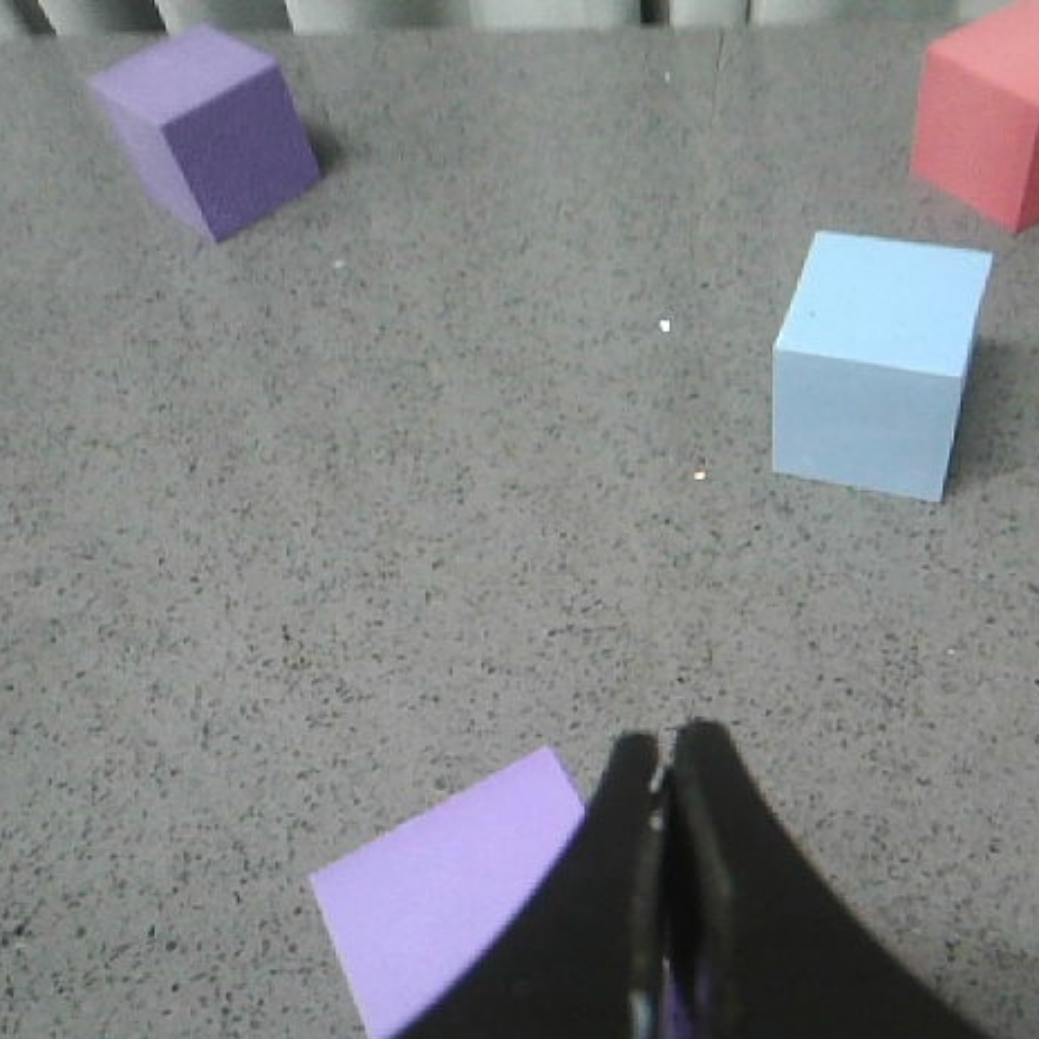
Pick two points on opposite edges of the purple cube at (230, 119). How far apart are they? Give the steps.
Physical span ≈ 7.8 cm
Edge pixels: (136, 168), (288, 90)
Span in the image = √((288 − 136)² + (168 − 90)²) = 171 px
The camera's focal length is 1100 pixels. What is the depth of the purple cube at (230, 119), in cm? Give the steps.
Distance = focal length × physical span / span in the image = 1100 × 7.8 / 171 = 50.2 cm
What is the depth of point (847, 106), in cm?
52.9
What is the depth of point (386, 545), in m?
0.384
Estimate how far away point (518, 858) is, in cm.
25.0
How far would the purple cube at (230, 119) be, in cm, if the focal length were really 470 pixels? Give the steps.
Distance = focal length × physical span / span in the image = 470 × 7.8 / 171 = 21.4 cm
